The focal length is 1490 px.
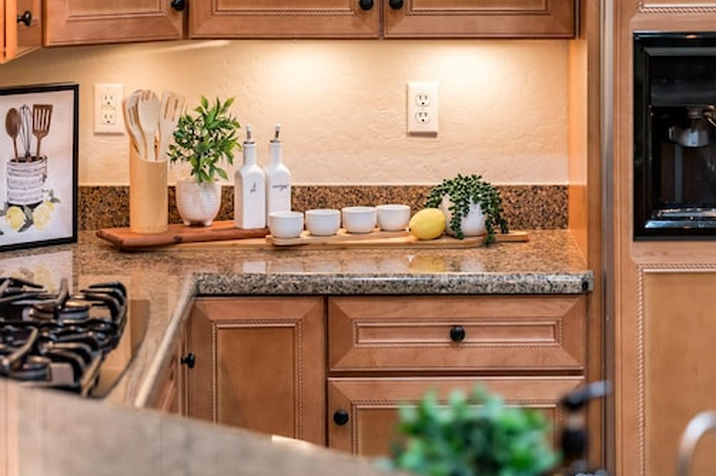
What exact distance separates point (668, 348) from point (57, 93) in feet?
5.07

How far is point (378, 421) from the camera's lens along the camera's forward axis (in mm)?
3344

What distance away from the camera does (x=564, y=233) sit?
12.5 ft

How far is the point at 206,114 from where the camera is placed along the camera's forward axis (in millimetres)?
3653

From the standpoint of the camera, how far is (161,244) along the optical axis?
3.54 metres

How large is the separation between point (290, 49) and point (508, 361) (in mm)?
1067

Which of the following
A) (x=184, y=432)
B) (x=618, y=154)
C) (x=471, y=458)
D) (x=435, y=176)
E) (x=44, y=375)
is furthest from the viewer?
(x=435, y=176)

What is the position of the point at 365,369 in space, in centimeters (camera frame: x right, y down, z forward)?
(2, 29, 333)

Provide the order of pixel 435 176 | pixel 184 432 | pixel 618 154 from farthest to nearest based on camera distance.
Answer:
pixel 435 176 → pixel 618 154 → pixel 184 432

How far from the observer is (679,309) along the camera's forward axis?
129 inches

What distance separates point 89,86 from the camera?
12.7 feet

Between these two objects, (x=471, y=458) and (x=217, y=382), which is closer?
(x=471, y=458)

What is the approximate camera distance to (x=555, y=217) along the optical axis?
12.6 ft

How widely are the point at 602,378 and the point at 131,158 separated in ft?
4.08

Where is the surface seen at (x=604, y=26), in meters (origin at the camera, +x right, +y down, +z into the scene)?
(0.54, -0.47, 3.29)

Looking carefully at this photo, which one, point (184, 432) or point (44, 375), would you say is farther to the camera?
point (44, 375)

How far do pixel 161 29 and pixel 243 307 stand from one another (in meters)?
0.73

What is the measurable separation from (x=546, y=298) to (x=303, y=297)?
538 mm

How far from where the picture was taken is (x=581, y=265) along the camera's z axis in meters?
3.35

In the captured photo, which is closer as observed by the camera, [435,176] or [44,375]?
[44,375]

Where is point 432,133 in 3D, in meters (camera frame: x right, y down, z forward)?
(0.19, -0.27, 3.87)

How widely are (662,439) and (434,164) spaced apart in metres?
0.98

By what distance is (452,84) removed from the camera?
3.87 metres
